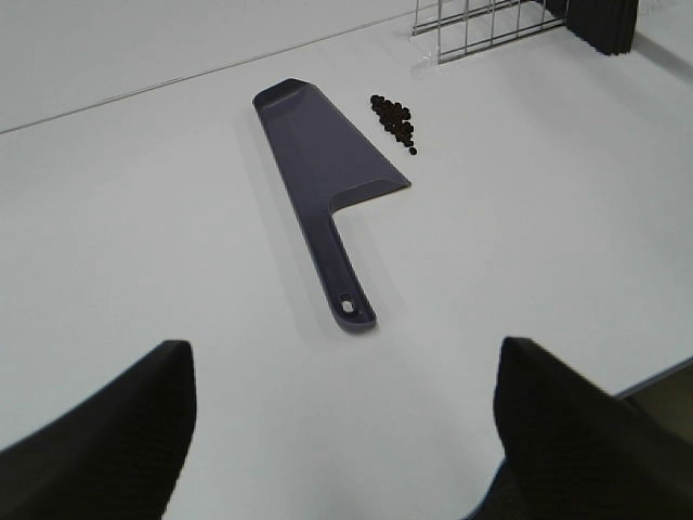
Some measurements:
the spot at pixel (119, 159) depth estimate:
60.2 cm
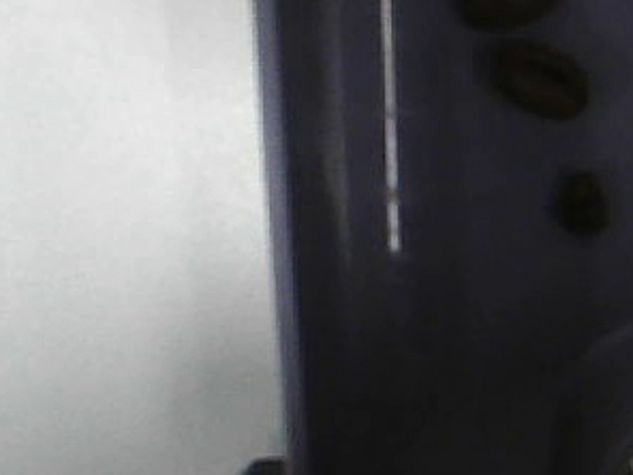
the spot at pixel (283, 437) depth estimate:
12.5 cm
